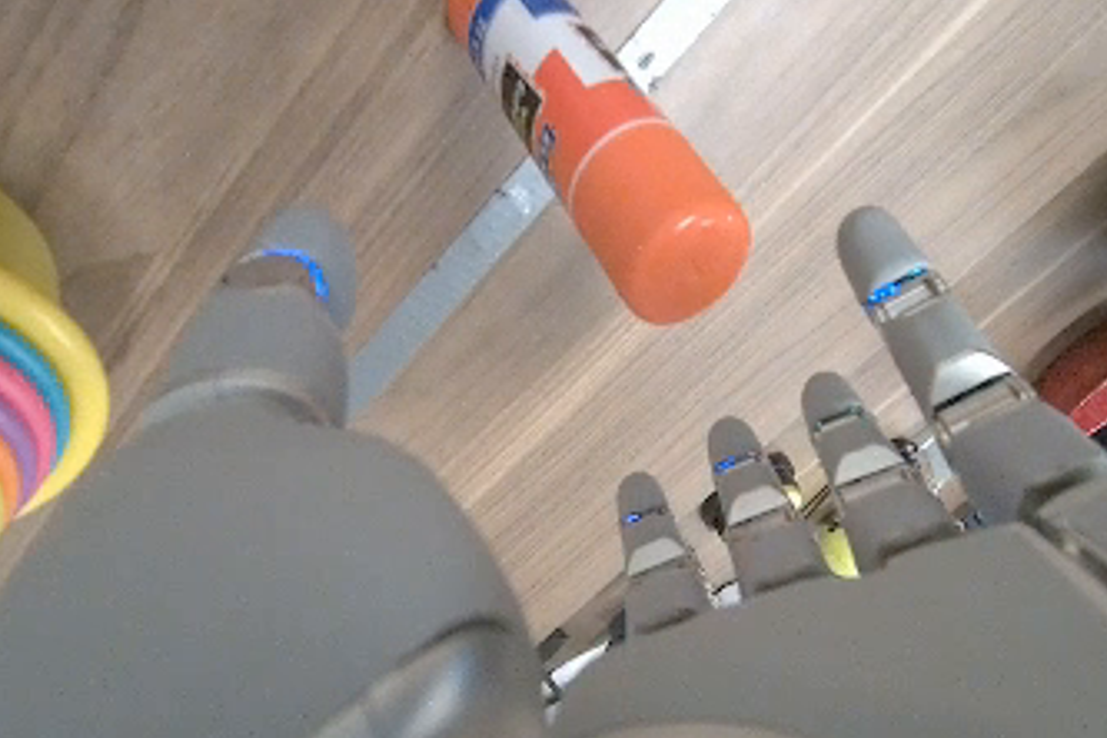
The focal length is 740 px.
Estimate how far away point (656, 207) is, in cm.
12.8
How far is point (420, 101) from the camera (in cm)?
20.2
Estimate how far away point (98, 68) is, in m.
0.163
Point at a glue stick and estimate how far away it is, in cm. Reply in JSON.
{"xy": [649, 204], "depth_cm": 12.9}
